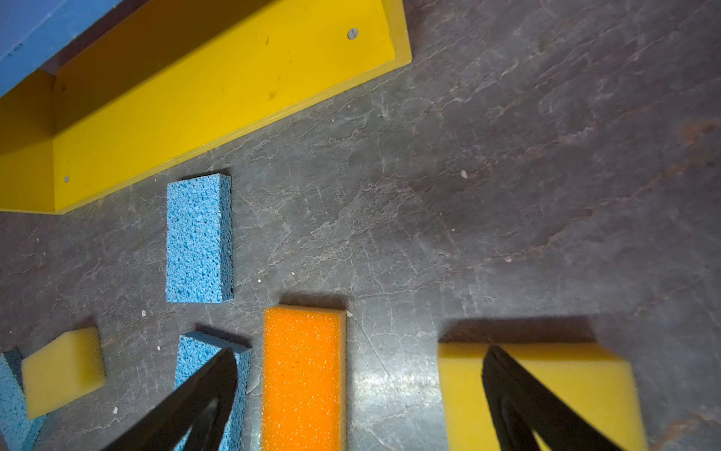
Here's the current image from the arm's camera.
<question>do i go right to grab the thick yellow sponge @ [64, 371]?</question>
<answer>No</answer>
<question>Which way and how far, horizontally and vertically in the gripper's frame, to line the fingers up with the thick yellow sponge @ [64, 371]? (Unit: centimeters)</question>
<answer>The gripper should go 33.8 cm left and 19.3 cm down.</answer>
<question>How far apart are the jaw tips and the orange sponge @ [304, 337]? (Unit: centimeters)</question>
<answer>I'd put it at 12.1 cm.</answer>
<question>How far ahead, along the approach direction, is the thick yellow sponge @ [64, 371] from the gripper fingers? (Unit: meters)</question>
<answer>0.131 m from the fingertips.</answer>
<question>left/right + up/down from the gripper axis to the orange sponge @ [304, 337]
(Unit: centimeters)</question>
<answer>Aligning the claw with the orange sponge @ [304, 337] in gripper coordinates takes 3.9 cm left and 8.2 cm down.</answer>
